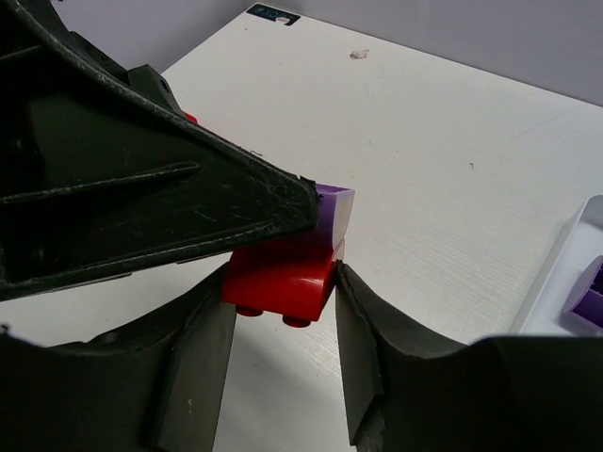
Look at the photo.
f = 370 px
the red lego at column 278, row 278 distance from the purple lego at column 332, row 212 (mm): 26
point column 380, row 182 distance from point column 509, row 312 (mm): 194
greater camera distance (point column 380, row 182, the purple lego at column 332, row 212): point column 380, row 182
